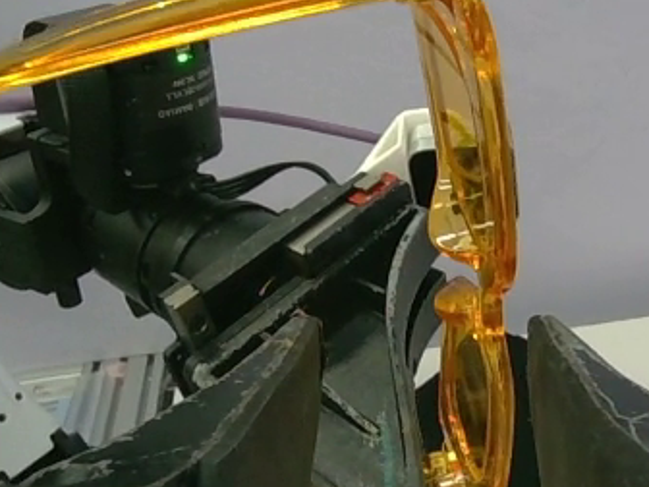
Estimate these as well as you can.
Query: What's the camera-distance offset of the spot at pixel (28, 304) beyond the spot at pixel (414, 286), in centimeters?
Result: 60.2cm
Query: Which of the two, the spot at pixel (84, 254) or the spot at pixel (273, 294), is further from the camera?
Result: The spot at pixel (84, 254)
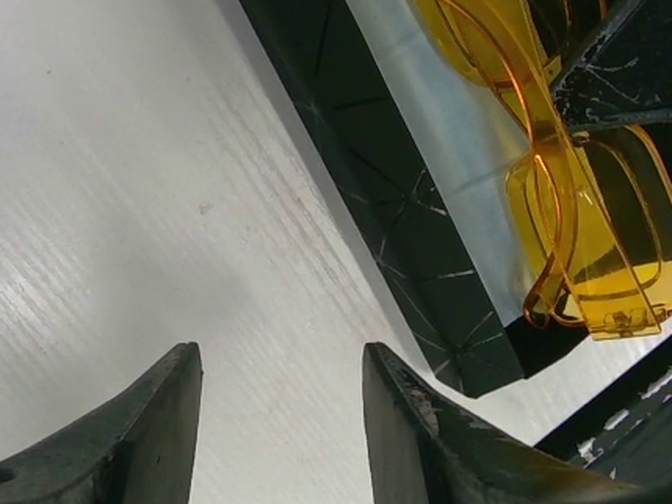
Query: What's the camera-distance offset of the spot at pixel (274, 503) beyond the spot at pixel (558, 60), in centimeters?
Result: 3.7cm
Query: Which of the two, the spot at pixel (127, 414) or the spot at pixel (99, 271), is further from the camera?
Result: The spot at pixel (99, 271)
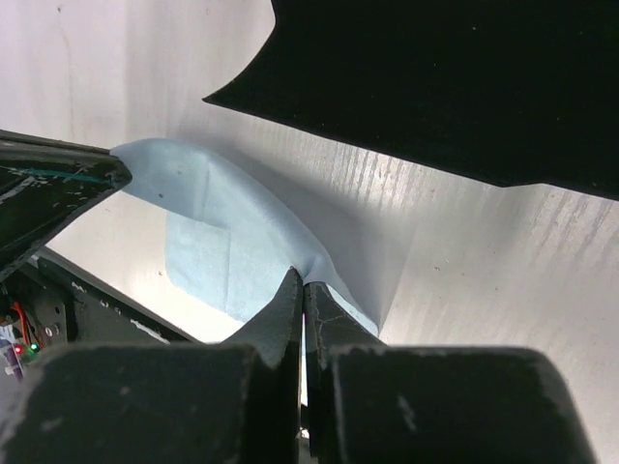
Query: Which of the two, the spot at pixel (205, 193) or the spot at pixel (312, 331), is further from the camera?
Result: The spot at pixel (205, 193)
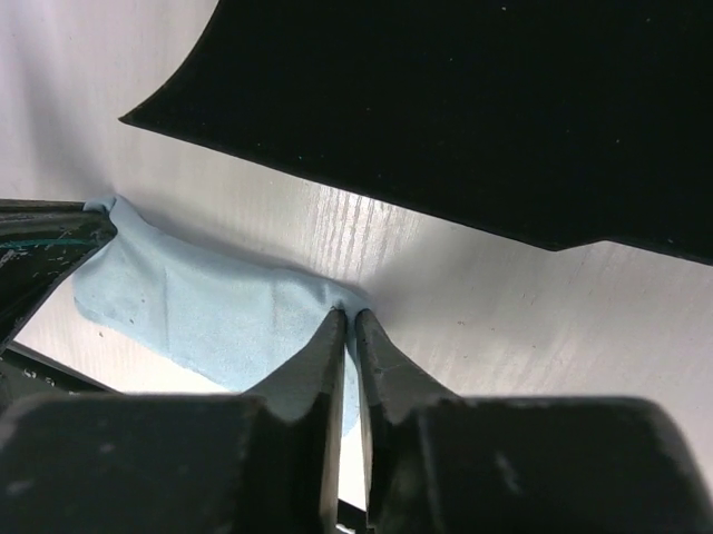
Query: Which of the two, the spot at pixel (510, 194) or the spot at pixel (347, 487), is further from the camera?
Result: The spot at pixel (347, 487)
